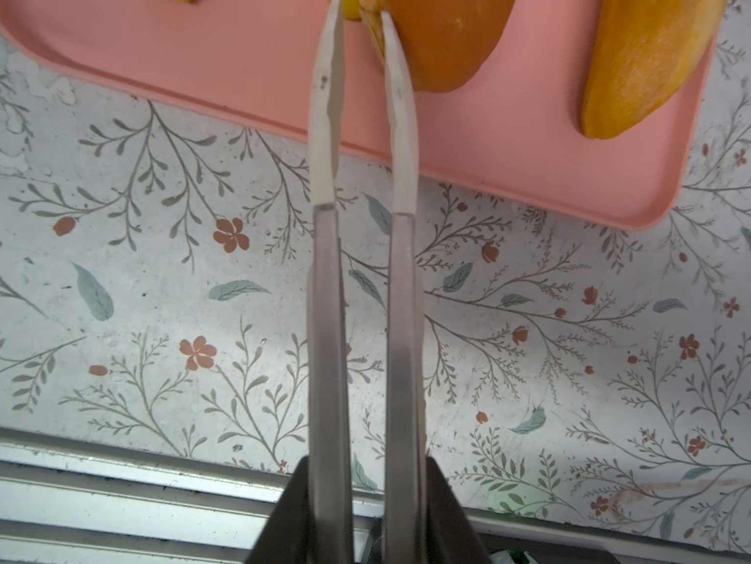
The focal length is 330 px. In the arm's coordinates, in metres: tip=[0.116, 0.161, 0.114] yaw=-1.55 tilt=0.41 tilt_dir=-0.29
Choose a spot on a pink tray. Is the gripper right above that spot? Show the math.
Pink tray: pixel (220, 58)
Going straight down, the gripper lands at: (343, 363)
Gap right in the image: about -0.061 m
Gap up in the image: about 0.152 m
Image right, in the arm's axes = (cos(yaw), sin(yaw)) = (cos(-1.55), sin(-1.55)) = (0.021, -1.000)
Image up, in the arm's axes = (-sin(yaw), cos(yaw)) = (1.000, 0.021)
Move = gap right * image right + gap up * image up = -0.061 * (0.021, -1.000) + 0.152 * (1.000, 0.021) = (0.151, 0.064) m
Goal = tip + move = (0.116, 0.161) + (0.151, 0.064) = (0.267, 0.225) m
Length of the move = sqrt(0.151^2 + 0.064^2) = 0.164 m
Lined up (within 0.02 m)? 0.164 >= 0.02, so no
